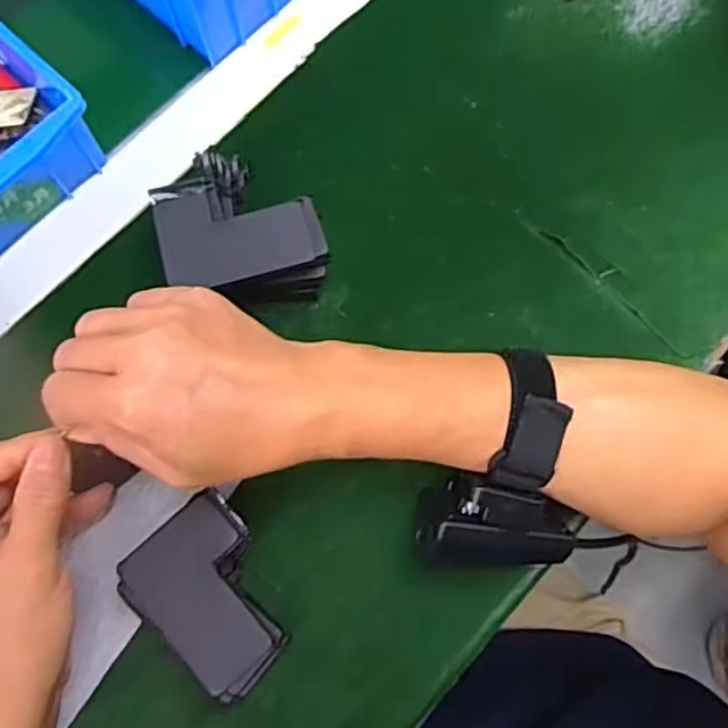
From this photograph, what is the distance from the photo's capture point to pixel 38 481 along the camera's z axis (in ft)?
1.025

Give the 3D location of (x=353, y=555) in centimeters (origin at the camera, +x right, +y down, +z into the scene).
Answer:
(-0.6, 9.8, 36.2)

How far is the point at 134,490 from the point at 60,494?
0.210 feet

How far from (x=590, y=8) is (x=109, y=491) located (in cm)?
40.6

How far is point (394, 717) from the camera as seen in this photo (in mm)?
342

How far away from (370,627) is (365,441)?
0.109 m

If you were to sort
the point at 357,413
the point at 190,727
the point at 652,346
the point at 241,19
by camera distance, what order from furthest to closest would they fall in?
the point at 241,19 > the point at 652,346 > the point at 190,727 > the point at 357,413

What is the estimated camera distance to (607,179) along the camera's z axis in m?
0.414

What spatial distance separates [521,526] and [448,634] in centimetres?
7.2

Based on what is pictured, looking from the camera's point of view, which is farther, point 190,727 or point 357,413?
point 190,727

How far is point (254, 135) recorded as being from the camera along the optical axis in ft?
1.406

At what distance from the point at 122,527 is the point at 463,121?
30.1 cm

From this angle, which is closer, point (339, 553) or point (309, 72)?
point (339, 553)

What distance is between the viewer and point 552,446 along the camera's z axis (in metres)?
0.304

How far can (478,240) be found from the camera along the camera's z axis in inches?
16.00

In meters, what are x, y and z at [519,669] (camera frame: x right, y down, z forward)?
(0.120, 0.235, 0.547)

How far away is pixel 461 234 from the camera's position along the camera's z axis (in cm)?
40.8

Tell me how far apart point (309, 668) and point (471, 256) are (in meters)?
0.235

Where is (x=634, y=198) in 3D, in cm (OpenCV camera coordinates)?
(15.7, -9.6, 41.2)

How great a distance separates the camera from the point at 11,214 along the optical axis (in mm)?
394

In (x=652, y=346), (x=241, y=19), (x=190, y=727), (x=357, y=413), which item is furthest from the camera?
(x=241, y=19)

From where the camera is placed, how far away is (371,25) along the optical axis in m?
0.445

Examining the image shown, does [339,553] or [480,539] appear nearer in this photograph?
[480,539]
